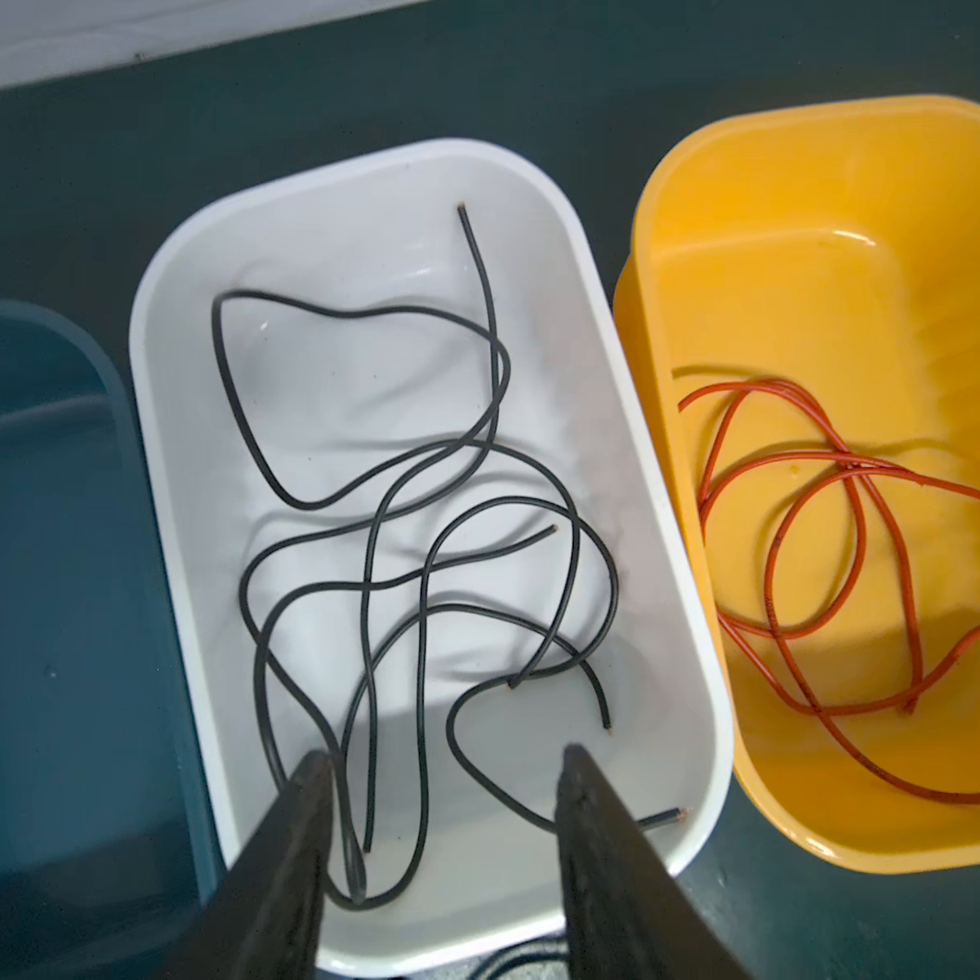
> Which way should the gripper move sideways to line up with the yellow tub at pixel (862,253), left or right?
Right.
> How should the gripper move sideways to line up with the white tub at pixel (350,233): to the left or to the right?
Left.
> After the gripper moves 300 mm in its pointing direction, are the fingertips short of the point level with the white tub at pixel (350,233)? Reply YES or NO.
NO.
